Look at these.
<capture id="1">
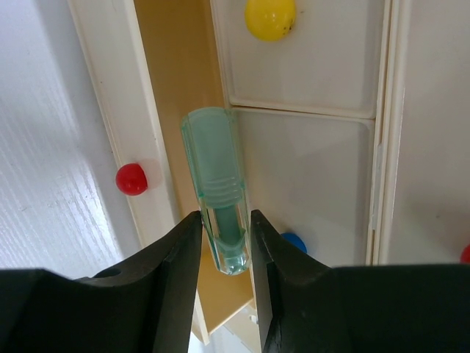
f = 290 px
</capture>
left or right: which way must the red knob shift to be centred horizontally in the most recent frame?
Right
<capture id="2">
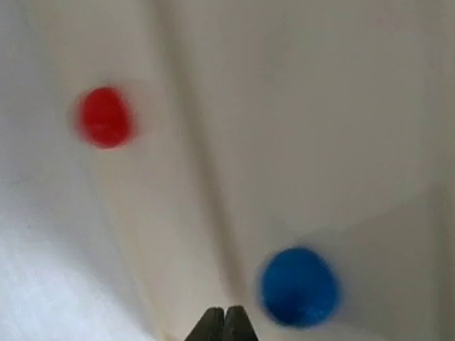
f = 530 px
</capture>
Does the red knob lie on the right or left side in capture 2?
Left
